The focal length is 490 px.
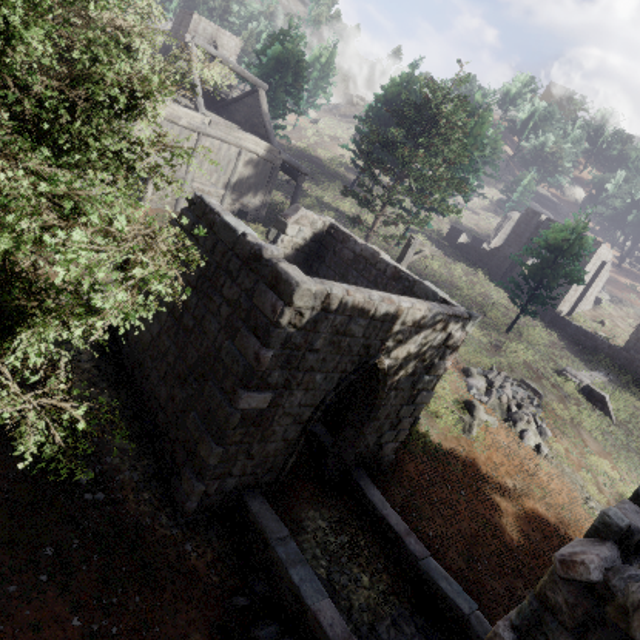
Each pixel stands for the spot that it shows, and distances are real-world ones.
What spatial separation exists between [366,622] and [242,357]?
5.49 m

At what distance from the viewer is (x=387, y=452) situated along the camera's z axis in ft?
42.5

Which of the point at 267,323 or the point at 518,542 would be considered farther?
the point at 518,542

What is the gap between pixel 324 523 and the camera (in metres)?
11.2

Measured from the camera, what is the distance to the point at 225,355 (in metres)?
8.79

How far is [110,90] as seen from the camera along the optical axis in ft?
18.1

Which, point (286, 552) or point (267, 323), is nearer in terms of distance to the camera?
point (267, 323)

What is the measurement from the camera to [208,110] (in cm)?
2868

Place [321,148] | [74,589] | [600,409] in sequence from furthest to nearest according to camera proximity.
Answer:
[321,148]
[600,409]
[74,589]

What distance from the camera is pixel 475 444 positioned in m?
17.1

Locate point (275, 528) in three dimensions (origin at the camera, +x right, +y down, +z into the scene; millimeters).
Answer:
(-858, 3812, 9492)

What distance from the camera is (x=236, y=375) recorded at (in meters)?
8.54

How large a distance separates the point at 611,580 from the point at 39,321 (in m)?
5.42

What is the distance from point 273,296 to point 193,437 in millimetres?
3270

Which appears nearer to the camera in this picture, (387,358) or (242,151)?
(387,358)

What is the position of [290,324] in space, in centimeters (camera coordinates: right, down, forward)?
(-51, 4, 822)

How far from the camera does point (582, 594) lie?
4778 millimetres

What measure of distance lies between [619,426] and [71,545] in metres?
27.7

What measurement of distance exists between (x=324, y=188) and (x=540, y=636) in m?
39.3

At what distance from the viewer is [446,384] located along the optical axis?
63.4 ft

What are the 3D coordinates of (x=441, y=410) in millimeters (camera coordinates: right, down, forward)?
(4100, 3009, 17352)

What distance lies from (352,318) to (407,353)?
241 centimetres

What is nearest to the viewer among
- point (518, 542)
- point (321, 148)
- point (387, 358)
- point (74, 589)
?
point (74, 589)
